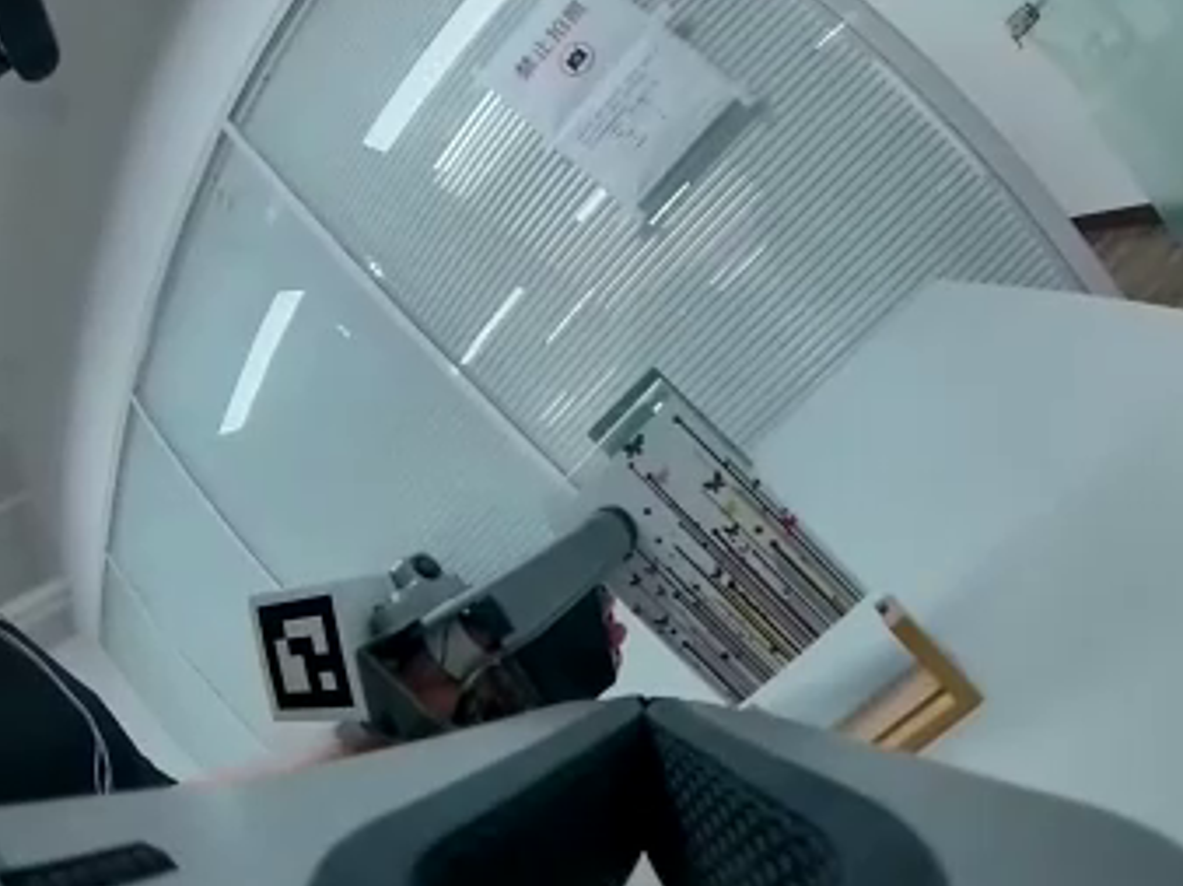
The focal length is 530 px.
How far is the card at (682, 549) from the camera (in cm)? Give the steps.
Actual size ≈ 8.9 cm
Edges: (623, 602), (760, 481)
Size in the image = √((760 − 623)² + (602 − 481)²) = 183 px
Distance = focal length × actual size / size in the image = 530 × 8.9 / 183 = 25.8 cm
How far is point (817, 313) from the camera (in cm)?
100.0
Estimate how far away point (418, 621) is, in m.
0.231
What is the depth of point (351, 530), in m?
1.402
